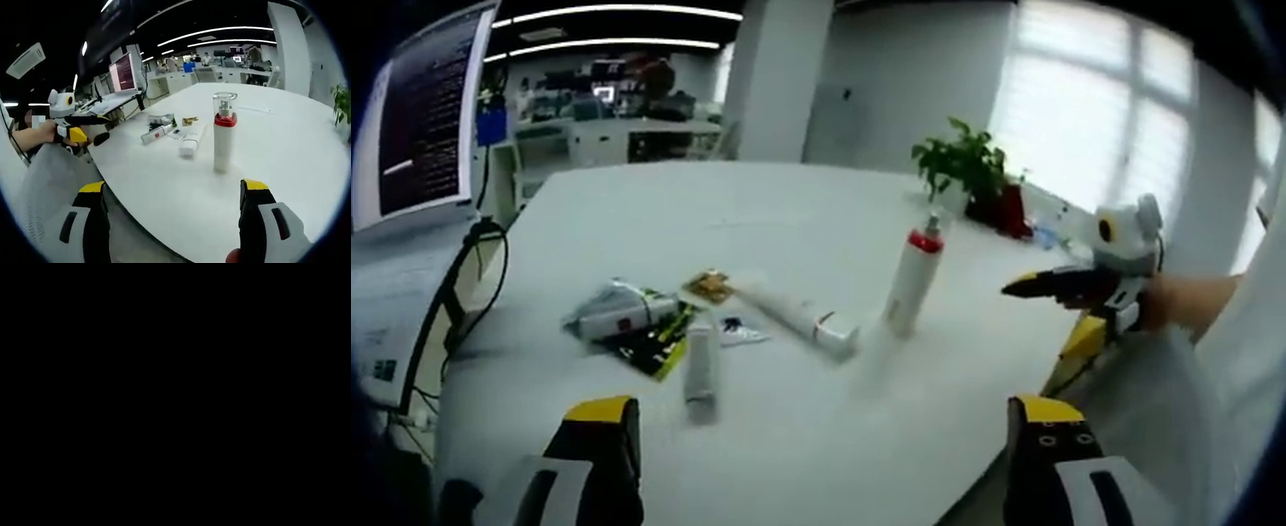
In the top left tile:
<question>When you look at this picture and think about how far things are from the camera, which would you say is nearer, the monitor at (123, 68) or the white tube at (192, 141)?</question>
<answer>I'd say the white tube.</answer>
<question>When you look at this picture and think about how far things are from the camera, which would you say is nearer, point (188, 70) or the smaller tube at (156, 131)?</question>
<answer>I'd say the smaller tube at (156, 131).</answer>
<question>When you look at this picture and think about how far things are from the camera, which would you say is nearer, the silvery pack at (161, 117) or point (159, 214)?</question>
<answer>I'd say point (159, 214).</answer>
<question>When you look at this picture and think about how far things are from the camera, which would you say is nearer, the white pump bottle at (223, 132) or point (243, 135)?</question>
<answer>I'd say the white pump bottle at (223, 132).</answer>
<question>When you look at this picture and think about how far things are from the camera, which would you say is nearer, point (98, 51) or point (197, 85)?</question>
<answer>I'd say point (98, 51).</answer>
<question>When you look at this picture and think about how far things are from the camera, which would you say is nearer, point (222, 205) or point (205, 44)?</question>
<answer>I'd say point (222, 205).</answer>
